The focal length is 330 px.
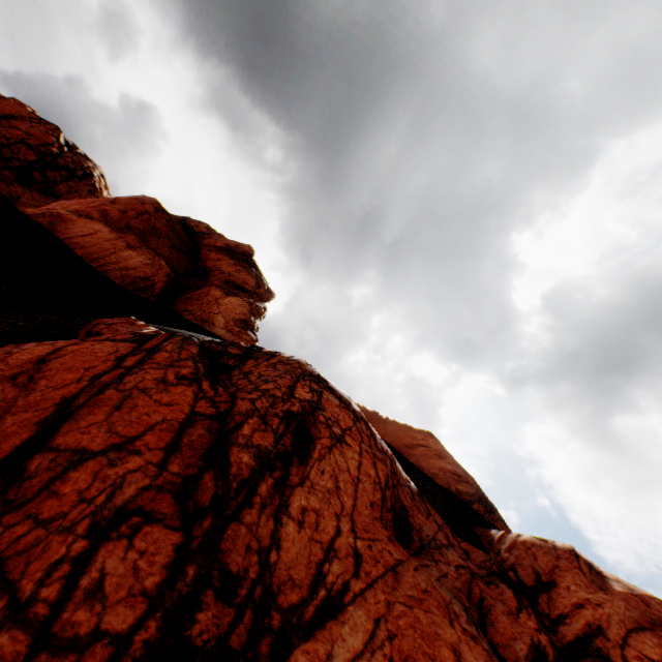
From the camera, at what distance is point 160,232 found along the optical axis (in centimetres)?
1798

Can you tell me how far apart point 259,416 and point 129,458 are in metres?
1.35

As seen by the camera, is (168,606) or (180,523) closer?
(168,606)

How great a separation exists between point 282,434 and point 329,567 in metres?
1.44

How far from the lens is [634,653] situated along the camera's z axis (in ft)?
13.0

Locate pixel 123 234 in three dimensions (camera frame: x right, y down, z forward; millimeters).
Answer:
(-10054, -4689, 16047)

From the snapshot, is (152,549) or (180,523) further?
(180,523)

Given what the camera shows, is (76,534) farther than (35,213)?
No

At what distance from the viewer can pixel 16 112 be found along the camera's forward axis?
2875 centimetres

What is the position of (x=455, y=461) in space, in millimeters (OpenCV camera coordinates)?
(3268, 3431, 8680)

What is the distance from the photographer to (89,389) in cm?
396

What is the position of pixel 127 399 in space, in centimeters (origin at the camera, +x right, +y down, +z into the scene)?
(-230, 78, 374)

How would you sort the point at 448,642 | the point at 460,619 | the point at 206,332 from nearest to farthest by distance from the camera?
the point at 448,642 → the point at 460,619 → the point at 206,332

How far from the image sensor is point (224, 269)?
19266 mm

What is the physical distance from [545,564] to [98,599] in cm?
551

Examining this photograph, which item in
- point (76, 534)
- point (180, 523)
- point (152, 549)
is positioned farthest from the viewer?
point (180, 523)

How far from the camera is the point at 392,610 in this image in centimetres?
332

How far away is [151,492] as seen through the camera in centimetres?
298

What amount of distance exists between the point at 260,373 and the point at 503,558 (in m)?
4.72

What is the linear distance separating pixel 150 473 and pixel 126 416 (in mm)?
801

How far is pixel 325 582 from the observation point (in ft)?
10.9

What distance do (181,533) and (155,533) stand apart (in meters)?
0.22

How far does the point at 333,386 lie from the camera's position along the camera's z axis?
17.7ft
